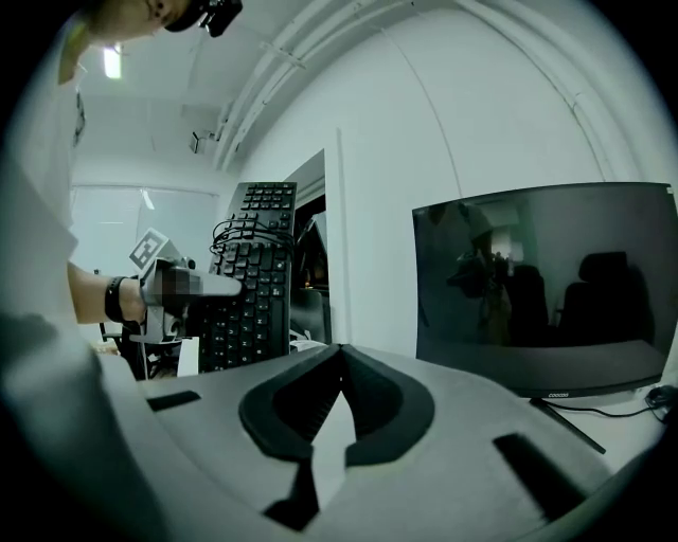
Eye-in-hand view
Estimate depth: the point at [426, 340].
About 28.9 centimeters.
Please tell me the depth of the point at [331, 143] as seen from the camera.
The point at [331, 143] sits about 73.9 centimeters away.
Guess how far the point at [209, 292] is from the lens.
It's 16.7 centimeters away.
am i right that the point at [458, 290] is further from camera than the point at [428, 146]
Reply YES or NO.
NO.
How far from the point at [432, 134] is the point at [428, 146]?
5.3 centimeters
